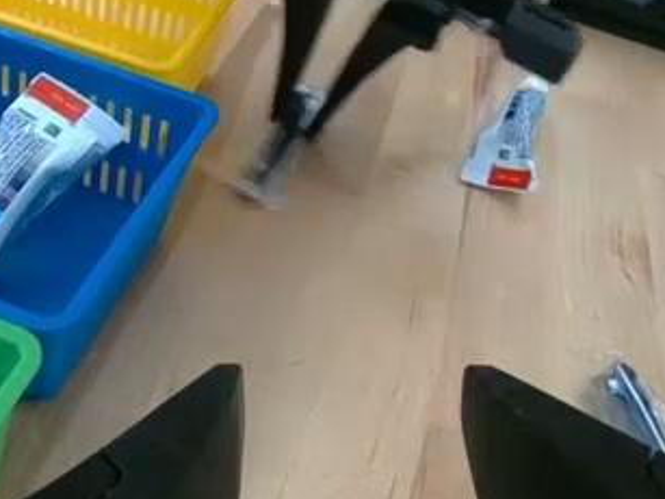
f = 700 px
Is the white tube @ (9, 176) more distant from the camera than 16 centimeters?
A) No B) Yes
Answer:
B
closer to camera: the spot at (109, 313) or the spot at (596, 320)?
A) the spot at (109, 313) B) the spot at (596, 320)
Answer:
A
Is the spot at (644, 482) nearer the camera than the spot at (323, 454), or is it the reverse?
A) the spot at (323, 454) B) the spot at (644, 482)
Answer:
B
